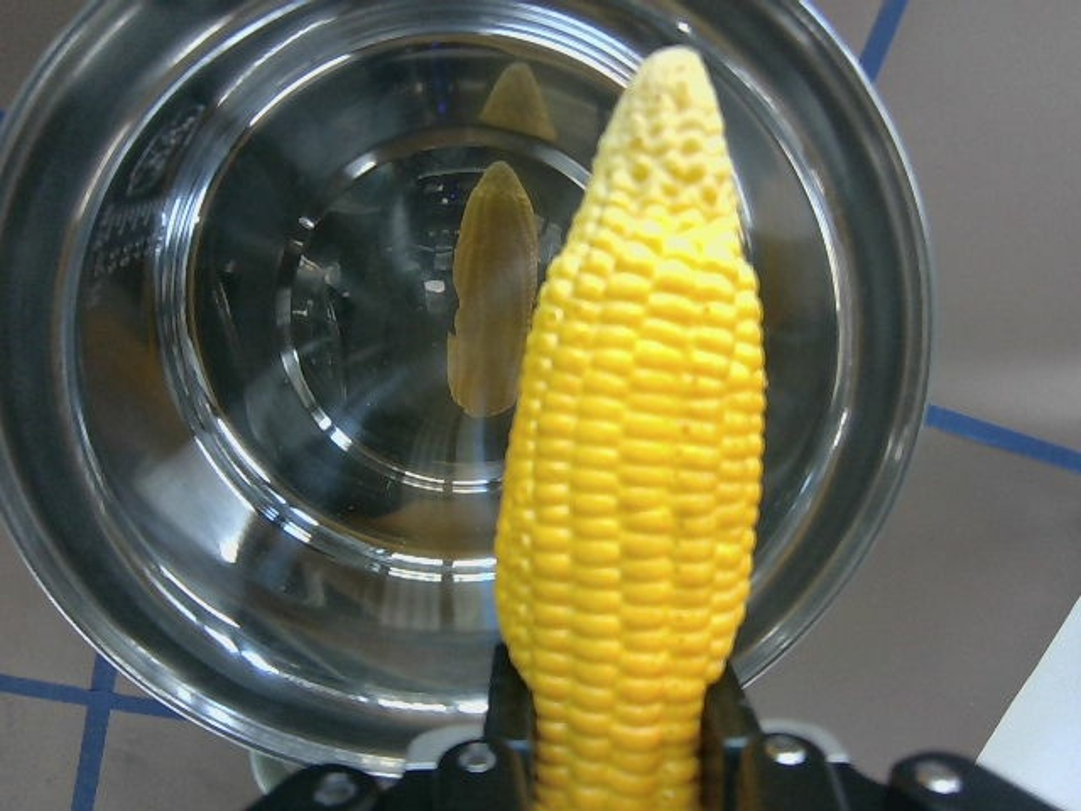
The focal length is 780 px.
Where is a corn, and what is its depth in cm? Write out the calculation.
Pixel: (629, 514)
Opposite edges: (516, 417), (763, 446)
Size in pixels = sqrt((763 - 516)**2 + (446 - 417)**2) = 249 px
True size ~ 4.1 cm
Distance from the camera = focal length * true size / size in pixels = 780 * 4.1 / 249 = 12.8 cm
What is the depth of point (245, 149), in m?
0.239
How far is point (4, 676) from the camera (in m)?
0.348
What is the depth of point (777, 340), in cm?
24.3
